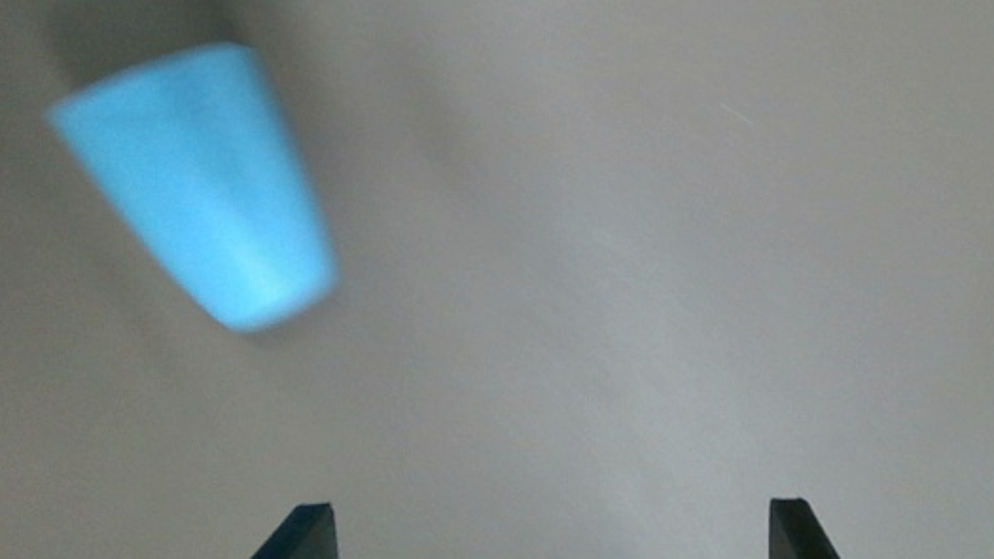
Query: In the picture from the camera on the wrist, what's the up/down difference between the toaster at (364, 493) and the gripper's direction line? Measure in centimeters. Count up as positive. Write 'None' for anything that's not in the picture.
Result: None
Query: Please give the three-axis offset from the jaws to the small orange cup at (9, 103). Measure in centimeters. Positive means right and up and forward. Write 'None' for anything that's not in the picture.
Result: None
